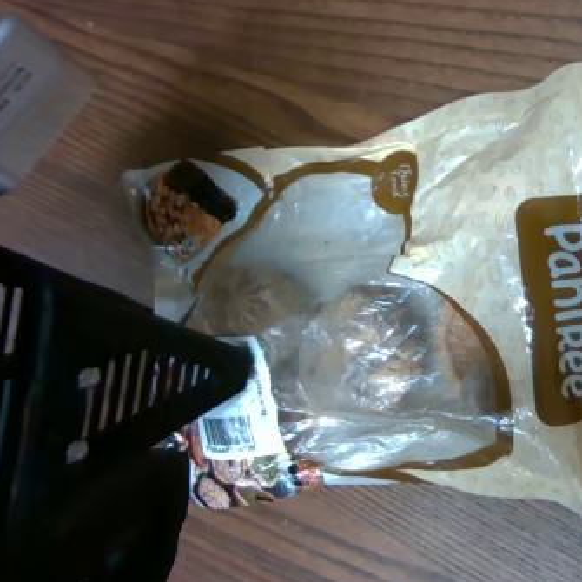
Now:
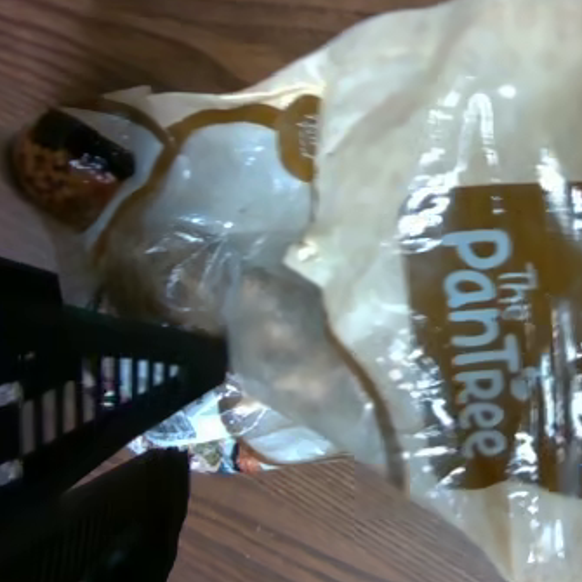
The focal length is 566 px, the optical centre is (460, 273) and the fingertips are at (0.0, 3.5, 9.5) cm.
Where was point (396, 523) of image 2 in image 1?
[424, 509]
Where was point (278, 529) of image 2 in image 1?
[305, 521]
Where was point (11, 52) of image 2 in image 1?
[104, 89]
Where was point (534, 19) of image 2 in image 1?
out of view
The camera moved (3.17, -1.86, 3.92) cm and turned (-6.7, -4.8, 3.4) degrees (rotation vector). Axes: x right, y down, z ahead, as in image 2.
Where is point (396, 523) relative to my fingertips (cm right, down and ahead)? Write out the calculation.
In image 1: (424, 509)
Lens distortion: small
With the camera's turn undone = (424, 509) rotated by (6.7, 4.8, -3.4) degrees = (484, 435)
Parallax in x = 484 − 396 = 88 px
Pixels from centre = 484 − 460 = 24 px
Depth = (focal length × move right − pixels from centre × move ahead) / parallax = (566 × 3.17 − 24 × 3.92) / 88 = (1794.22 − 94.08) / 88 = 1700.14 / 88 = 19.3 cm
Right of the camera = (x − centre x) × depth / focal length = (396 − 460) × 19.3 / 566 = -2.2 cm
Down from the camera = (y − centre y) × depth / focal length = (523 − 273) × 19.3 / 566 = 8.5 cm
Offset = (right, down, depth) − fingertips = (-2.2, 8.5, 19.3) − (0.0, 3.5, 9.5) = (-2.2, 5.0, 9.8) cm
If I closed now, would that point be between the fingertips? no
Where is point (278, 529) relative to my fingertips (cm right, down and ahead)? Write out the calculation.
In image 1: (305, 521)
Lens distortion: small
With the camera's turn undone = (305, 521) rotated by (6.7, 4.8, -3.4) degrees = (372, 449)
Parallax in x = 372 − 278 = 94 px
Pixels from centre = 372 − 460 = -88 px
Depth = (focal length × move right − pixels from centre × move ahead) / parallax = (566 × 3.17 − (-88) × 3.92) / 94 = (1794.22 − (-344.96)) / 94 = 2139.18 / 94 = 22.8 cm
Right of the camera = (x − centre x) × depth / focal length = (278 − 460) × 22.8 / 566 = -7.3 cm
Down from the camera = (y − centre y) × depth / focal length = (529 − 273) × 22.8 / 566 = 10.3 cm
Offset = (right, down, depth) − fingertips = (-7.3, 10.3, 22.8) − (0.0, 3.5, 9.5) = (-7.3, 6.8, 13.3) cm
If I closed now, would that point be between the fingertips? no
